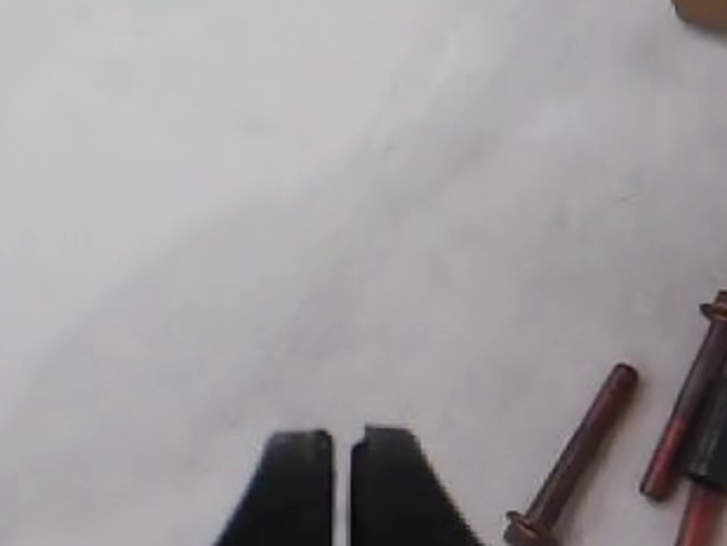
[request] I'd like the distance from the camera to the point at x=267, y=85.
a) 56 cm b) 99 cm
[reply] a
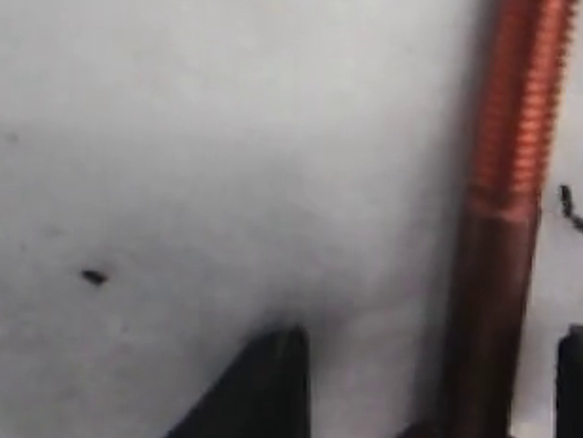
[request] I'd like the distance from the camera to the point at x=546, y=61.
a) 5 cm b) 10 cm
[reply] b
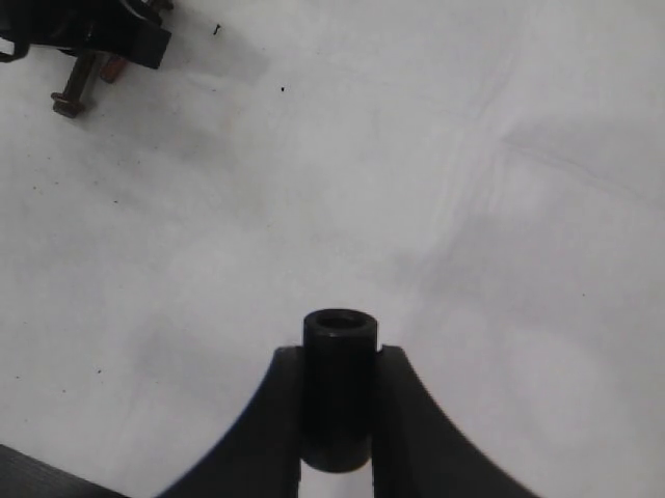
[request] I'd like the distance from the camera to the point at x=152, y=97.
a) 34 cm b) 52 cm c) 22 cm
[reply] a
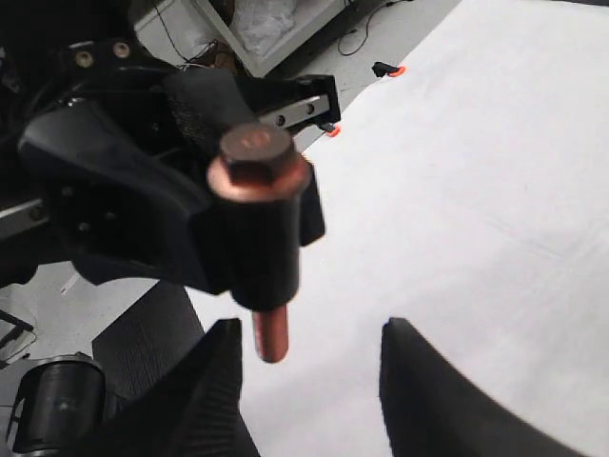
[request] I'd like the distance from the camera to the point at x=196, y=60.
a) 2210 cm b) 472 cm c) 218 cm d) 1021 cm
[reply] c
